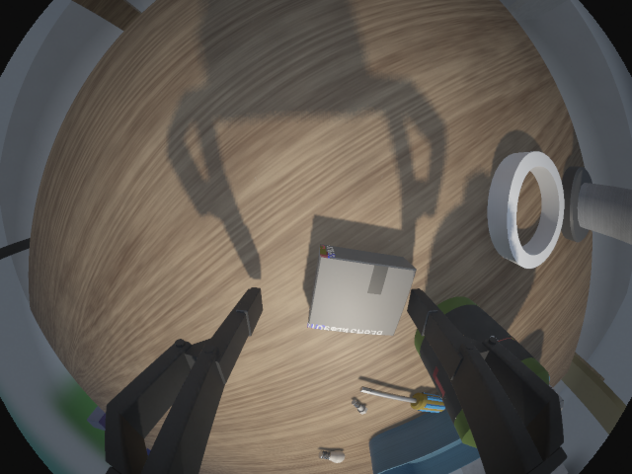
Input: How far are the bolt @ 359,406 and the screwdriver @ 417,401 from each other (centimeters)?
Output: 6
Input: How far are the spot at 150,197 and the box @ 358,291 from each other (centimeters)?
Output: 17
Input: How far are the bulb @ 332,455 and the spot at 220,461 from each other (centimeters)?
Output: 30
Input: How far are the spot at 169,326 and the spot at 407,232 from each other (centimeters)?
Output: 23
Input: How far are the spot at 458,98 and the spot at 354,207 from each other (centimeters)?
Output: 12
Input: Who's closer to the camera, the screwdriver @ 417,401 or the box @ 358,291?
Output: box
